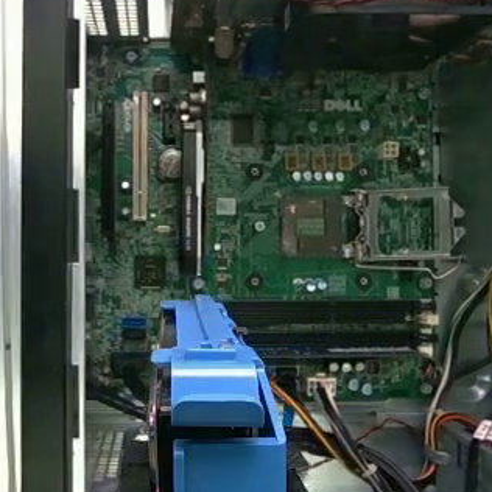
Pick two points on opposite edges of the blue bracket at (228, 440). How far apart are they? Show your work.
Physical size ≈ 2.1 cm
Edges: (174, 446), (284, 435)
Apparent size = √((284 - 174)² + (446 - 435)²) = 111 px
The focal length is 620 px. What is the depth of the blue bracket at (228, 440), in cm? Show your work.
Distance = focal length × physical size / apparent size = 620 × 2.1 / 111 = 11.7 cm
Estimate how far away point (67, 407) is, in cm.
26.6
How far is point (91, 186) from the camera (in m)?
0.42
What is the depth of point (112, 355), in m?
0.41
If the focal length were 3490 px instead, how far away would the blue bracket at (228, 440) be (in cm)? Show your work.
Distance = focal length × physical size / apparent size = 3490 × 2.1 / 111 = 66.0 cm
